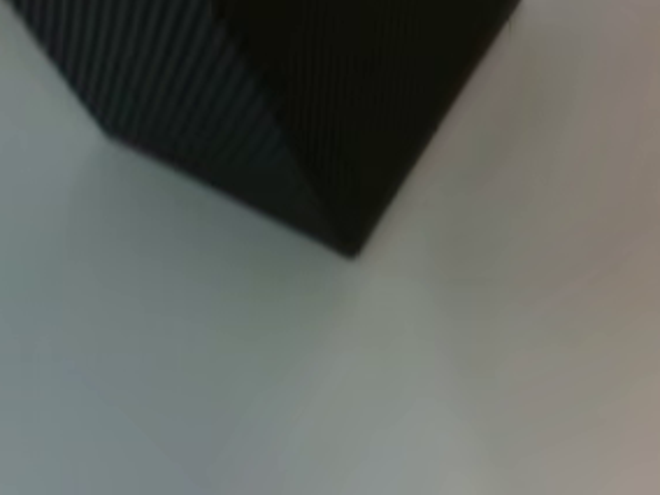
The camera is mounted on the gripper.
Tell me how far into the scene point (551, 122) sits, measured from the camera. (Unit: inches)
Point (551, 122) sits about 12 inches away.
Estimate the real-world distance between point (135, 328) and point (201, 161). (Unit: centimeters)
Just about 4 centimeters.
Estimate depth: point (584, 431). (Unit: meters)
Depth: 0.27 meters.
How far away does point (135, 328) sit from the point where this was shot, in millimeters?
305 millimeters from the camera.
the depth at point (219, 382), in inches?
Around 12 inches.
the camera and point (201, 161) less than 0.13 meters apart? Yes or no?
No.
